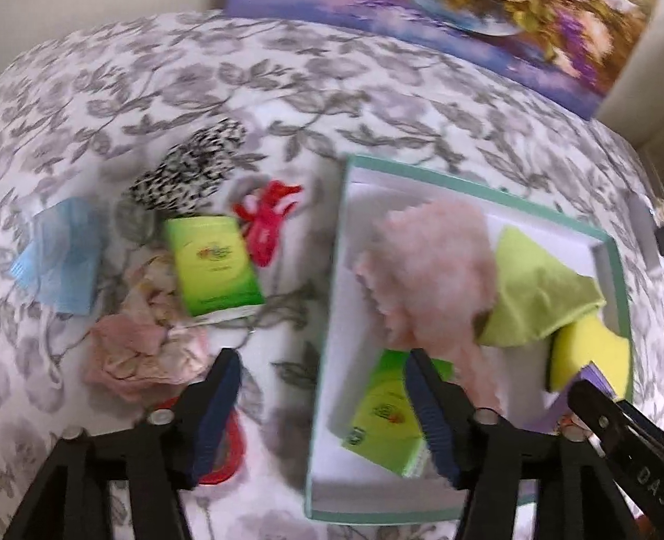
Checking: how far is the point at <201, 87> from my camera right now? About 26.6 centimeters
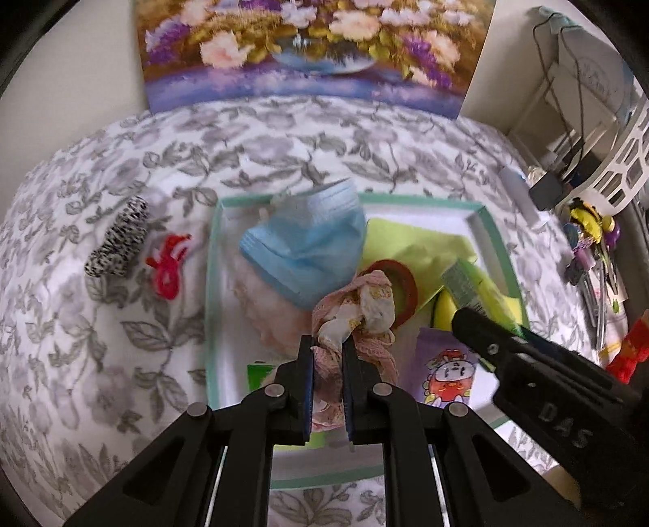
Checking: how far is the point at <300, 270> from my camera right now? About 15.7 centimeters
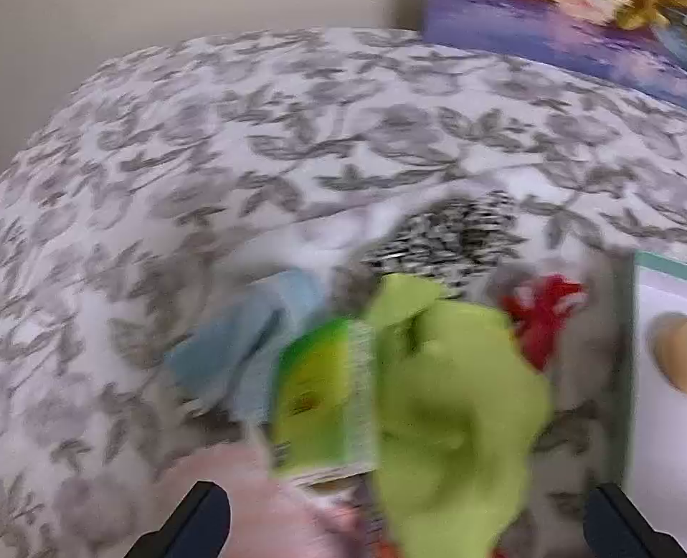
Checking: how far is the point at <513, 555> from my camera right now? About 16.8 centimeters
